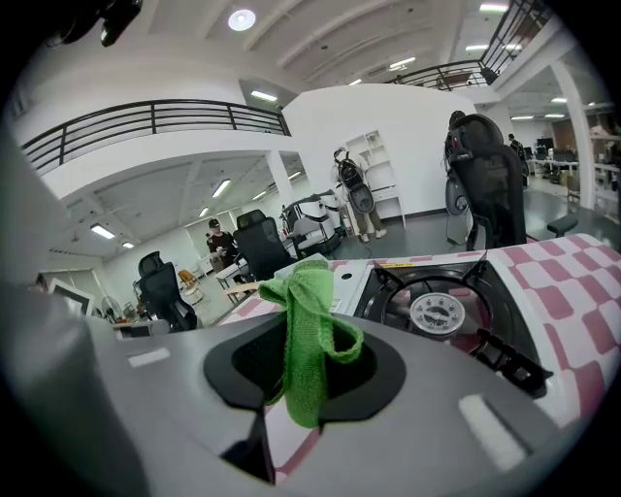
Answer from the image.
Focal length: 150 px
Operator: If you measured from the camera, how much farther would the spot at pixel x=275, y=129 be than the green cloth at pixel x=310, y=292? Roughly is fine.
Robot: 3.1 metres
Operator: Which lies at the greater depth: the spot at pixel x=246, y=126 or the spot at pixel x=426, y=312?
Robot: the spot at pixel x=246, y=126
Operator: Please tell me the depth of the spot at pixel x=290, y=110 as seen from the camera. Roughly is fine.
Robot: 2.9 metres
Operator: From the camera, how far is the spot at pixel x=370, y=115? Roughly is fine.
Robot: 2.2 metres
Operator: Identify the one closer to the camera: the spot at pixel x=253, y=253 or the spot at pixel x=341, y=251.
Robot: the spot at pixel x=253, y=253
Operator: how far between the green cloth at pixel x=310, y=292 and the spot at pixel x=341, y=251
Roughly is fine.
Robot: 2.4 metres
